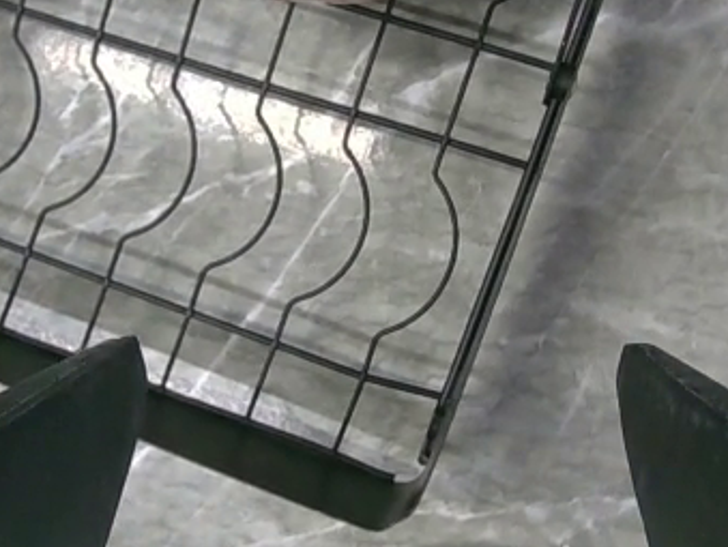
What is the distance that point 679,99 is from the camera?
30.9cm

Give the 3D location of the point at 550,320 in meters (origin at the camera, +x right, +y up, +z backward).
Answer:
(0.072, -0.018, -0.322)

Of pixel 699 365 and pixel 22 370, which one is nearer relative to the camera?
pixel 699 365

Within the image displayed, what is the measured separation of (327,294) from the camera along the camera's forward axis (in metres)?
0.34

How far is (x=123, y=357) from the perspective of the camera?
0.471 ft

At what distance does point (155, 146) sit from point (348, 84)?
8.4 cm

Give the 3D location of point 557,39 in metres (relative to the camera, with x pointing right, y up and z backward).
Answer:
(0.074, 0.089, -0.316)

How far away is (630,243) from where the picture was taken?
31.5 cm

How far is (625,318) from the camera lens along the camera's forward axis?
0.32m

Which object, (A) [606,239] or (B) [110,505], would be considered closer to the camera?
(B) [110,505]

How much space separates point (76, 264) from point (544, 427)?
20.3cm

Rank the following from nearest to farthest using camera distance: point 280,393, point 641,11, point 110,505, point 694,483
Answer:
point 694,483
point 110,505
point 641,11
point 280,393

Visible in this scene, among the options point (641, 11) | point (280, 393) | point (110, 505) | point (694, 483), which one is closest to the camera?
point (694, 483)

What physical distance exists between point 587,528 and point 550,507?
0.053ft

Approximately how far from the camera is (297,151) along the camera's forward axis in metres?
0.34

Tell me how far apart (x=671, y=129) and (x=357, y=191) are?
0.12 metres

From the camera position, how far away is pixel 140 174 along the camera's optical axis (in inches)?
13.84

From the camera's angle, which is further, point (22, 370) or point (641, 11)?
point (22, 370)

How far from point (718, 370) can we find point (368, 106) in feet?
0.55

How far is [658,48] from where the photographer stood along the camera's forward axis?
1.016 ft

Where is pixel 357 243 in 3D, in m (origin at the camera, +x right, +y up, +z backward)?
(-0.002, 0.011, -0.316)

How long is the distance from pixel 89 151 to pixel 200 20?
0.235ft

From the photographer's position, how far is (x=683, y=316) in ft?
1.02
